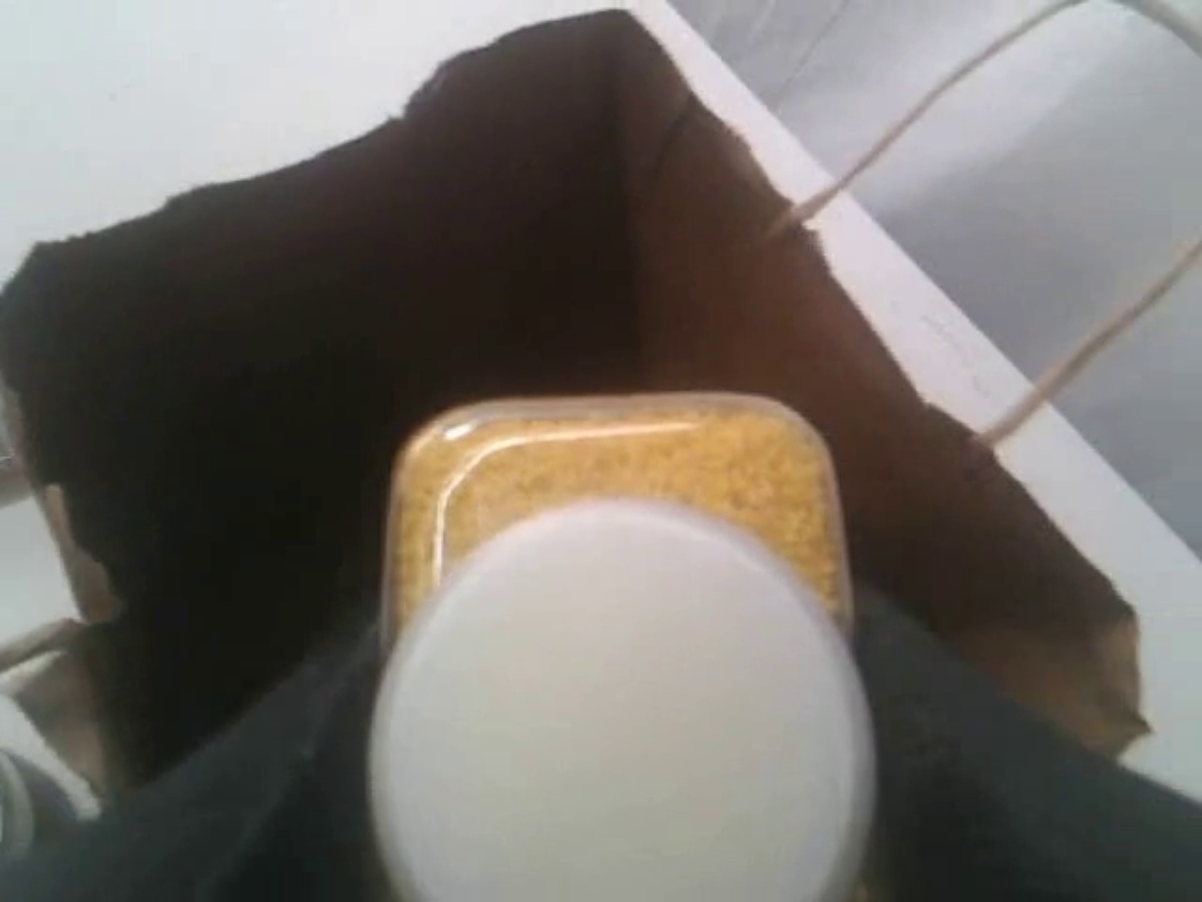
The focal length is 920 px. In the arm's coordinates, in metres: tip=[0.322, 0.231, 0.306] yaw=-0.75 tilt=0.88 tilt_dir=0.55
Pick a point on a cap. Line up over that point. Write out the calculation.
Cap: pixel (620, 705)
Where the gripper would land: (610, 671)
Offset right in the image ≈ -0.015 m
Offset up in the image ≈ -0.013 m
Image right, in the arm's axes = (cos(yaw), sin(yaw)) = (cos(-0.75), sin(-0.75)) = (0.732, -0.682)
Image up, in the arm's axes = (-sin(yaw), cos(yaw)) = (0.682, 0.732)
Move = offset right × image right + offset up × image up = -0.015 × (0.732, -0.682) + (-0.013) × (0.682, 0.732) = (-0.020, 0.001) m
New position = tip + move = (0.322, 0.231) + (-0.020, 0.001) = (0.302, 0.232) m
Distance to move = √((-0.020)² + 0.001²) = 0.02002 m
Lined up to begin with (within 0.02 m)? 0.02002 ≥ 0.02, so no
